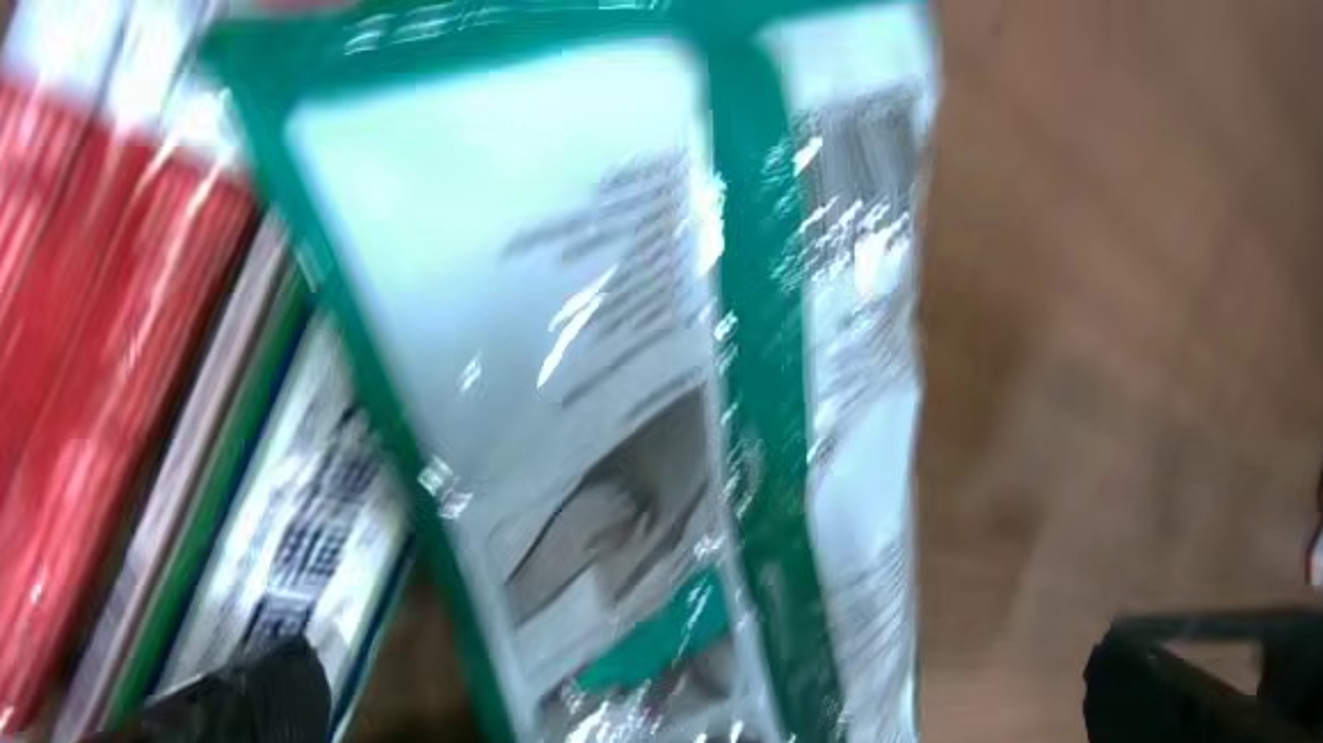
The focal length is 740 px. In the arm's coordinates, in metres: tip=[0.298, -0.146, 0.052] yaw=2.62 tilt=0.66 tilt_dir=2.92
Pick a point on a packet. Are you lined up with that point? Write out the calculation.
Packet: at (618, 389)
Going straight down, the gripper lands at: (496, 501)
Error right in the image: about 0.012 m
Error up in the image: about 0.027 m
Image right, in the arm's axes = (cos(yaw), sin(yaw)) = (cos(2.62), sin(2.62)) = (-0.867, 0.498)
Image up, in the arm's axes = (-sin(yaw), cos(yaw)) = (-0.498, -0.867)
Move = error right * image right + error up * image up = 0.012 * (-0.867, 0.498) + 0.027 * (-0.498, -0.867) = (-0.024, -0.017) m
Goal = tip + move = (0.298, -0.146) + (-0.024, -0.017) = (0.274, -0.163) m
Distance to move = sqrt((-0.024)^2 + (-0.017)^2) = 0.029 m
Lined up (within 0.02 m)? 0.029 >= 0.02, so no
